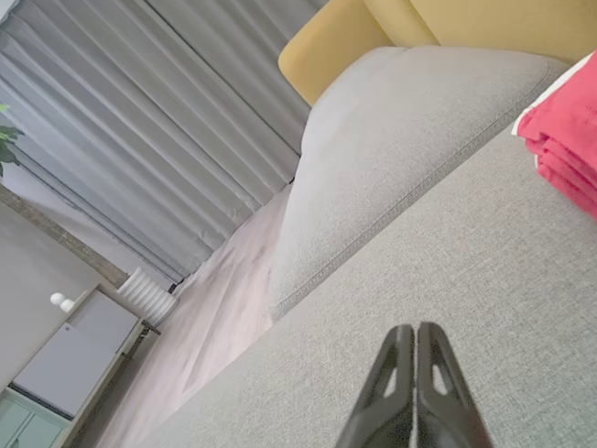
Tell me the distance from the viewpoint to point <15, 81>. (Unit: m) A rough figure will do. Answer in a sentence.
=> It's about 3.8m away.
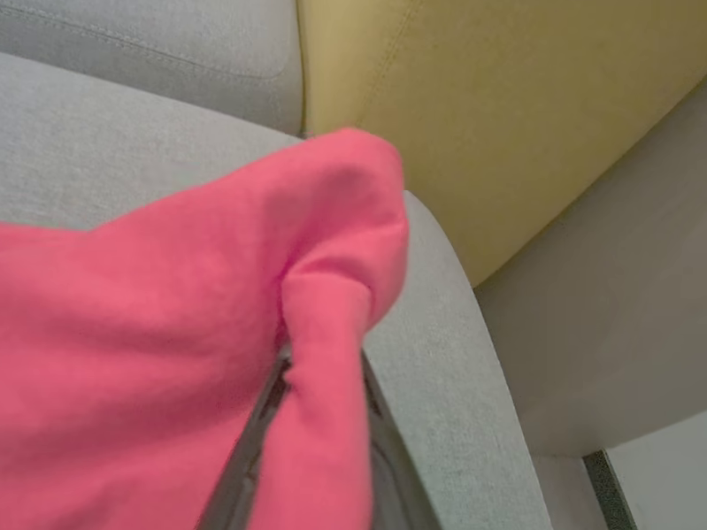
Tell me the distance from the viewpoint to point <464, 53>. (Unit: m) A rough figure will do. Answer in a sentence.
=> It's about 0.4m away.
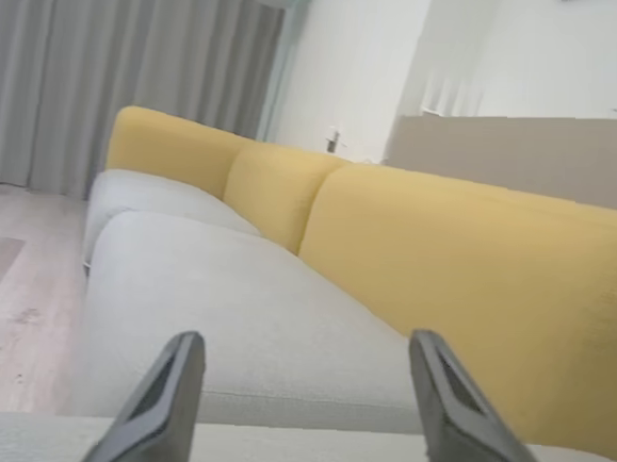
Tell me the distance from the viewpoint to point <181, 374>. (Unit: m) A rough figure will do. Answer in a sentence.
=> It's about 0.1m away.
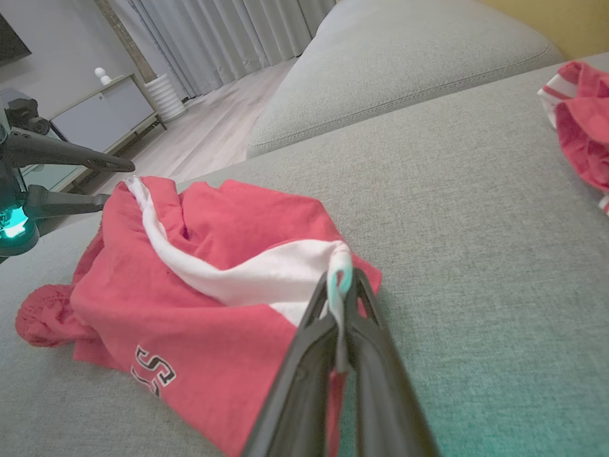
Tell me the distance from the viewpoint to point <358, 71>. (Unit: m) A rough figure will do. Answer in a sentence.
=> It's about 0.6m away.
